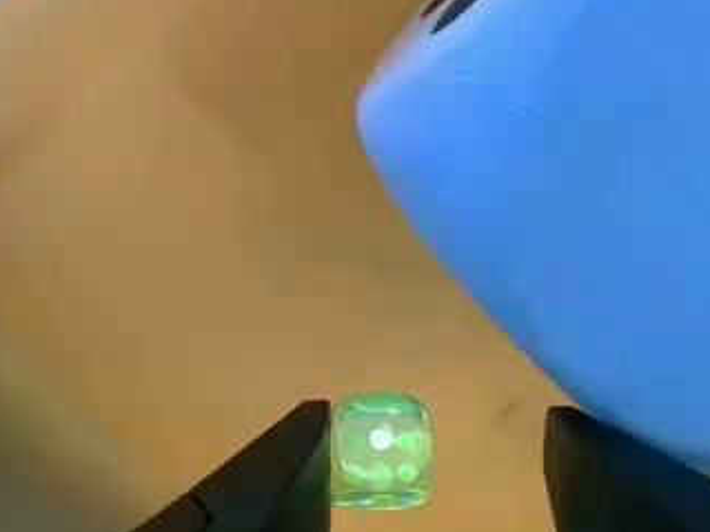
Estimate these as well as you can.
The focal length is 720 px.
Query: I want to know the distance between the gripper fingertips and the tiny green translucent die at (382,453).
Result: 0.9 centimeters
